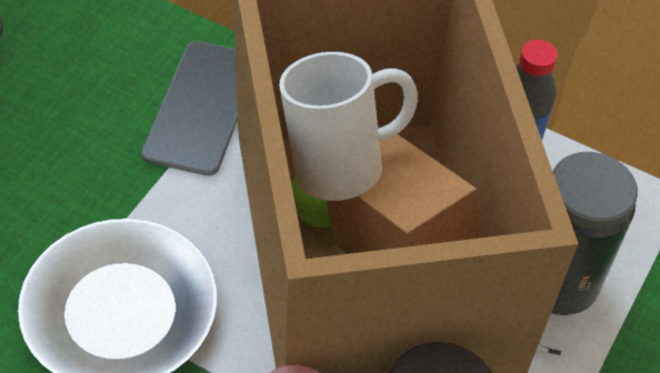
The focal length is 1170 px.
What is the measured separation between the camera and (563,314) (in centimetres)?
101.2

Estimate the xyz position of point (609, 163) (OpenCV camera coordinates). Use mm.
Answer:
(222, -18, 934)

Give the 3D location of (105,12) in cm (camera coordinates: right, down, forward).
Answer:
(-23.5, -18.1, 121.3)

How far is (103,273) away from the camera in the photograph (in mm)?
1019

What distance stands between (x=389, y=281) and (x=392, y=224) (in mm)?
79

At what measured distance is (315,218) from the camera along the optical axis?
40.34 inches

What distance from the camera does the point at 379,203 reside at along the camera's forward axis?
88.1cm

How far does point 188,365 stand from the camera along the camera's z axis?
97.6 centimetres

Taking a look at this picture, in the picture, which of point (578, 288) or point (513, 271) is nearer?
point (513, 271)

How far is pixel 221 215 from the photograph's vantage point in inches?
41.98

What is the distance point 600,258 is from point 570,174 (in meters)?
0.07

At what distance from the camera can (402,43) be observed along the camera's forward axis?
103.4cm

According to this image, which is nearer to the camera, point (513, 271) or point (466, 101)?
point (513, 271)

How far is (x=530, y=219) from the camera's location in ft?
2.79

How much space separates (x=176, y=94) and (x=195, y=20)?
0.364 feet

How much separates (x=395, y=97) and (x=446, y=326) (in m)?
0.30
